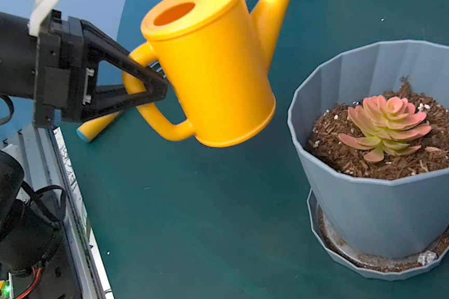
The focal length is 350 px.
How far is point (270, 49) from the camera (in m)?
0.316
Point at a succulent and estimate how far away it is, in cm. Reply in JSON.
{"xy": [388, 121], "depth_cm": 27.0}
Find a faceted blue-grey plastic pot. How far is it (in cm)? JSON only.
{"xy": [388, 218], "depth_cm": 24.1}
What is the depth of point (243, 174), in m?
0.428
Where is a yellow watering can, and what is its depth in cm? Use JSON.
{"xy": [212, 45], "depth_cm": 26.6}
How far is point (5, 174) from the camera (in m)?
0.360
